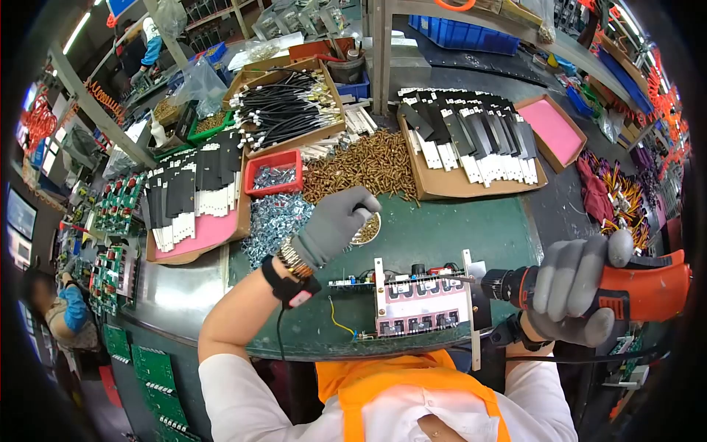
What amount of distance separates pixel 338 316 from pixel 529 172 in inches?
25.76

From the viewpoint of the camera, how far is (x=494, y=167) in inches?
20.75

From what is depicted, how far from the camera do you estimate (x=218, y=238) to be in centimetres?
49.7

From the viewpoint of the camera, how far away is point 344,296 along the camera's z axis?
456 mm

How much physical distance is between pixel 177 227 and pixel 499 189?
0.911 metres

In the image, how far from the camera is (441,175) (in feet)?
1.750

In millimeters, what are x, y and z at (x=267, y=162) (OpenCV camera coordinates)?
(-225, -133, 553)

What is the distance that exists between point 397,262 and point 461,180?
268 millimetres

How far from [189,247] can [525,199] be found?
0.949 meters

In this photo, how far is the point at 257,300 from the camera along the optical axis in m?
0.276

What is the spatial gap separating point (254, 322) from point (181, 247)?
426 millimetres

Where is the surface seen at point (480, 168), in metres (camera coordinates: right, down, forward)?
(0.334, -0.116, 0.522)

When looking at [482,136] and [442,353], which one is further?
[482,136]

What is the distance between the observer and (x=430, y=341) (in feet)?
1.314

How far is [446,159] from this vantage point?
548 millimetres

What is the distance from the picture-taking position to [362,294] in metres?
0.461

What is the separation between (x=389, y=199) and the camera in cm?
53.2

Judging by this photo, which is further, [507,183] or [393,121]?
[393,121]

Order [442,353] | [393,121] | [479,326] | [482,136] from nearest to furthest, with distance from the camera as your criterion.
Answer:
[479,326], [442,353], [482,136], [393,121]

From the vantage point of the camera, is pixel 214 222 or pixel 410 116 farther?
pixel 410 116

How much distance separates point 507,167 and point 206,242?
84.7 cm

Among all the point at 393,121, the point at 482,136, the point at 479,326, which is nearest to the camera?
the point at 479,326

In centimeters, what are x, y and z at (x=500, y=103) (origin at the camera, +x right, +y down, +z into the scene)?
(48.9, -36.4, 56.9)
